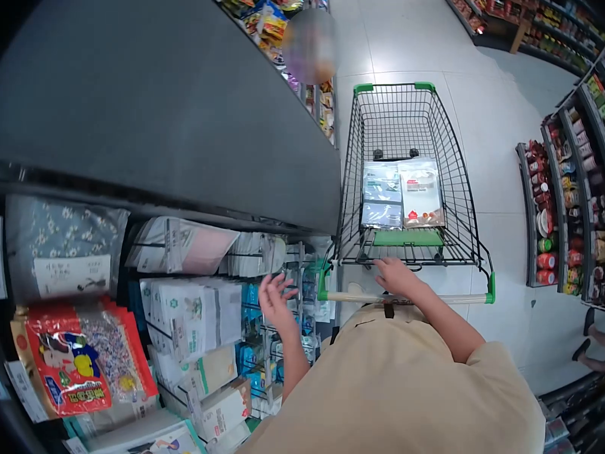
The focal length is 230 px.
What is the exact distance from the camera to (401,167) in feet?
3.385

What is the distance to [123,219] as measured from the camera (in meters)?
0.328

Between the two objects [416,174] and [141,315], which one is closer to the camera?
[141,315]

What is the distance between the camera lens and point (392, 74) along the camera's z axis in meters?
1.618

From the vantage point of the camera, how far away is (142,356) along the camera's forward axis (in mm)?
295

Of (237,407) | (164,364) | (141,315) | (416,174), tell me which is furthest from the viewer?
(416,174)

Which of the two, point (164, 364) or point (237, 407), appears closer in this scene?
point (164, 364)

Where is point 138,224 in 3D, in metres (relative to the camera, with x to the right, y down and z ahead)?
(-0.470, -0.011, 0.541)

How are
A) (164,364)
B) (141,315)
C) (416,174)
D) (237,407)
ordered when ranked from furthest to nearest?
1. (416,174)
2. (237,407)
3. (141,315)
4. (164,364)

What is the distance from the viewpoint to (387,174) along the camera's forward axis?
3.472 feet

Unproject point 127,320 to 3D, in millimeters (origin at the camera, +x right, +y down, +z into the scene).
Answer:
(-314, 161, 301)

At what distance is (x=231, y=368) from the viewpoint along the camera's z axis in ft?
2.198

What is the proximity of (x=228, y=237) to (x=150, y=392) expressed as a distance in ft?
1.698

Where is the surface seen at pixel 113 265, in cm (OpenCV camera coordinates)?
(-36.9, 7.1, 33.5)

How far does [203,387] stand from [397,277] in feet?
2.109

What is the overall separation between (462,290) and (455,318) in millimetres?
1230

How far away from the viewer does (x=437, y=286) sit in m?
1.416

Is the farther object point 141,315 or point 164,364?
point 141,315

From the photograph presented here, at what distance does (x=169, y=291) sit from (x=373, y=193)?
93.8cm

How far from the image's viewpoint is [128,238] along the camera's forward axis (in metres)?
0.551

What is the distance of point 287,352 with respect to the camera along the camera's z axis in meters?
0.462

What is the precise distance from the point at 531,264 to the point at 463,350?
1.385 m

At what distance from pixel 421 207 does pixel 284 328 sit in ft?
2.788
